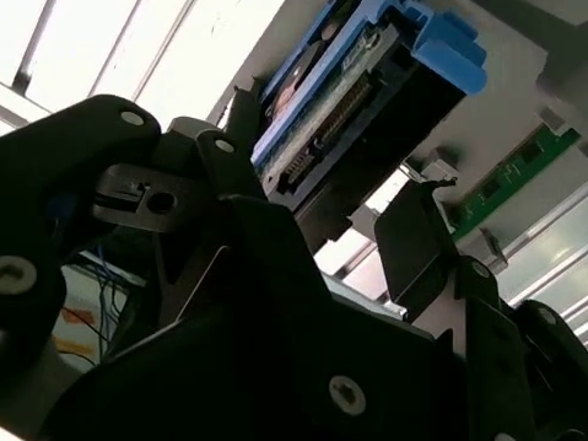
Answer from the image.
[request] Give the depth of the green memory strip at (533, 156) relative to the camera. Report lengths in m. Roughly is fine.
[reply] 0.26
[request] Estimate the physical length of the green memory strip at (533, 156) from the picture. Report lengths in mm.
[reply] 74
